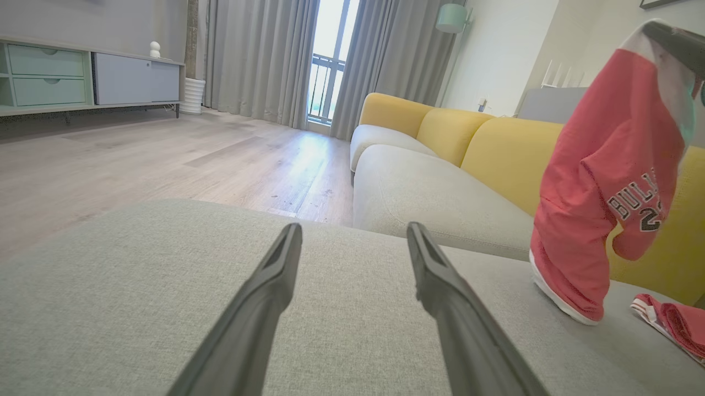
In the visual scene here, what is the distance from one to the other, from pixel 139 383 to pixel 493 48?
2840 millimetres

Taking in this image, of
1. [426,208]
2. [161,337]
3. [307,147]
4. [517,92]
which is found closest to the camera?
[161,337]

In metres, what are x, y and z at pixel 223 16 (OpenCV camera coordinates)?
(-1.530, -2.306, 3.101)

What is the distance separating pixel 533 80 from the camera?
1.658 m

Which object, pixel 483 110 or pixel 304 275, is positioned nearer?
pixel 304 275

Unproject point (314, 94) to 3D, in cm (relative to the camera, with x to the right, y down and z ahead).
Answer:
(-51.8, -155.8, 360.4)

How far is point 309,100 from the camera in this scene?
11.859ft

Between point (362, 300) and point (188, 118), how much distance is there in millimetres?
2995

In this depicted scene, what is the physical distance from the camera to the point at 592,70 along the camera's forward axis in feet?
4.900

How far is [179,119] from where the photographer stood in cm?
250.1

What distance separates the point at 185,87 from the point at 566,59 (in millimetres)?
3204

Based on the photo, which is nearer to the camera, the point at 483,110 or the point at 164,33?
the point at 483,110

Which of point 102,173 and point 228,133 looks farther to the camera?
point 228,133

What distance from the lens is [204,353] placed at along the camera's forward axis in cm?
5.8

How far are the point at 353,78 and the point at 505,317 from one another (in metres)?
3.569

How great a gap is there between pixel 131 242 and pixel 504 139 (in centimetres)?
142.6

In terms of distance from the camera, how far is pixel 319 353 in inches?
8.41

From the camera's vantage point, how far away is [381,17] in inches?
123.59

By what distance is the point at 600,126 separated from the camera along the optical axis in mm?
272

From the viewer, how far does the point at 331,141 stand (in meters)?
3.295

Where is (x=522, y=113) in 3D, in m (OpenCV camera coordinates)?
(1.077, -0.617, 1.681)

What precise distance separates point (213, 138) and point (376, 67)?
7.216 ft

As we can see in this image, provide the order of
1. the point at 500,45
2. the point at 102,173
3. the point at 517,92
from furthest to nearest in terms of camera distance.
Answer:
the point at 500,45, the point at 517,92, the point at 102,173
